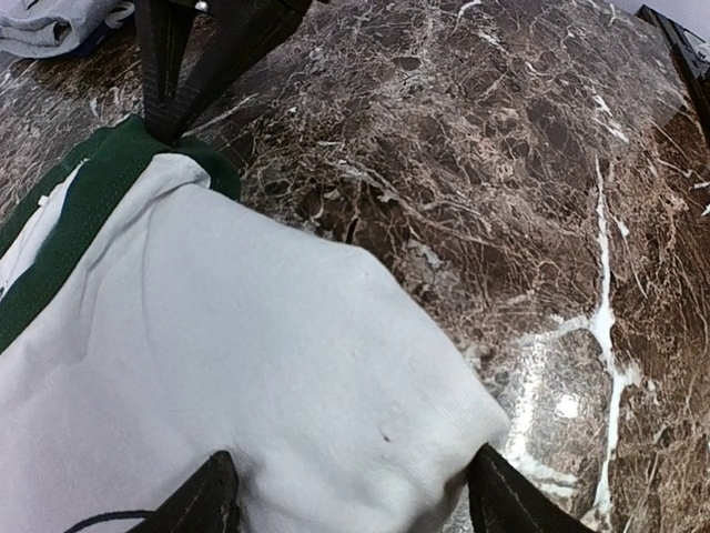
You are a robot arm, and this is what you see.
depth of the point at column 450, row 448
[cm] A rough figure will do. Approximately 7 centimeters.
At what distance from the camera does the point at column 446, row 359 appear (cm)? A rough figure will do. Approximately 8 centimeters.
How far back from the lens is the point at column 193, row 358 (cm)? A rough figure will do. Approximately 10 centimeters.
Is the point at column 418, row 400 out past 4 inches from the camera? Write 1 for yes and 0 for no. 0
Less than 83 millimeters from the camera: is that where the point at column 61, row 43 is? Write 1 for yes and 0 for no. 0
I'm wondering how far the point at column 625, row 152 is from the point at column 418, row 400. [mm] Approximately 209 millimeters.
